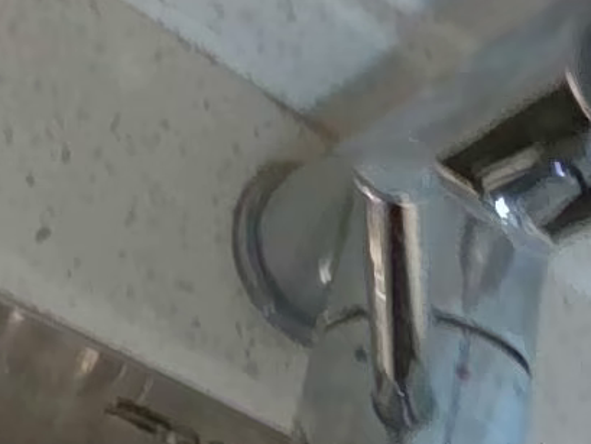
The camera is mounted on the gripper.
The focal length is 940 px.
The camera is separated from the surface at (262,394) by 26.5 centimetres.
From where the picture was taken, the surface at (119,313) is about 25.0 centimetres away.
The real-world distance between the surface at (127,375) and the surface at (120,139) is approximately 6.8 centimetres.
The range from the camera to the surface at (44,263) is 24.0 centimetres.
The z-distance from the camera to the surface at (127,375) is 25.5 centimetres.
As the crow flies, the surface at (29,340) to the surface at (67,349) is 1.1 centimetres.
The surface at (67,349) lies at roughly 25.0 centimetres from the camera.
